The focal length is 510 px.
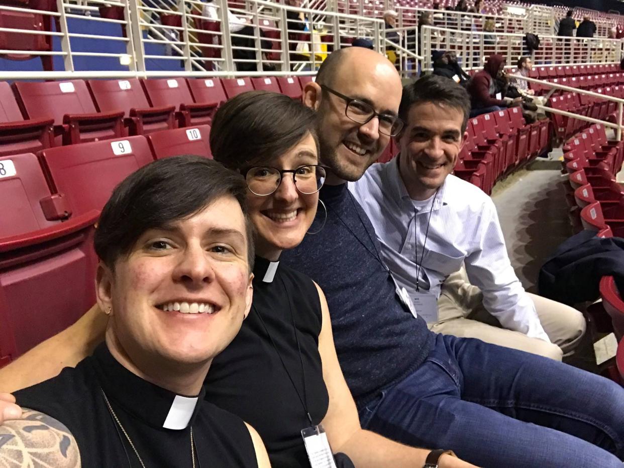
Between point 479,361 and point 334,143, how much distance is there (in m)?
0.63

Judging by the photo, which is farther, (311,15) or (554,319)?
(311,15)

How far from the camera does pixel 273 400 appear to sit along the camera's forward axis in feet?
2.52

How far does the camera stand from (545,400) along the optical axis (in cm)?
114

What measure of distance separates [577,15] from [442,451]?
66.8 feet

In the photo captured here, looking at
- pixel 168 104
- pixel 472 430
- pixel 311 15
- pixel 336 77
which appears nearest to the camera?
pixel 472 430

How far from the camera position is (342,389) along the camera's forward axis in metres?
0.93

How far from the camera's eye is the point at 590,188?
99.9 inches

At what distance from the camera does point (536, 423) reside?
1147 mm

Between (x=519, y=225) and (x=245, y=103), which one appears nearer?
(x=245, y=103)

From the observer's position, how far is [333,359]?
3.03 ft

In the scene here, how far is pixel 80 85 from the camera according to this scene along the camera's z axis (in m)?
2.68

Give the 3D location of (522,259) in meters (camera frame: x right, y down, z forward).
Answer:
(1.15, 0.14, 2.76)

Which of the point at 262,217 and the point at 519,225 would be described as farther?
the point at 519,225

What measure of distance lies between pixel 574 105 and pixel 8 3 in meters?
7.27

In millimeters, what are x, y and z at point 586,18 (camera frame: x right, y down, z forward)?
(7098, -5572, 13055)

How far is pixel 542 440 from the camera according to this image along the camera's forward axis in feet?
3.16

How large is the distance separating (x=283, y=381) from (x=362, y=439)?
0.81 ft

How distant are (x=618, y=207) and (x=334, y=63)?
214 centimetres

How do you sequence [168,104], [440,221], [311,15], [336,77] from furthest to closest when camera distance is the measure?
[311,15] > [168,104] > [440,221] > [336,77]

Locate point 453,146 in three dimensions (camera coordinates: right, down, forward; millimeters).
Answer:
(408, -253, 1453)

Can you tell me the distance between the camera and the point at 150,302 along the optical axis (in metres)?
0.56

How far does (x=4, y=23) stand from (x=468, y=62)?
7.51 metres
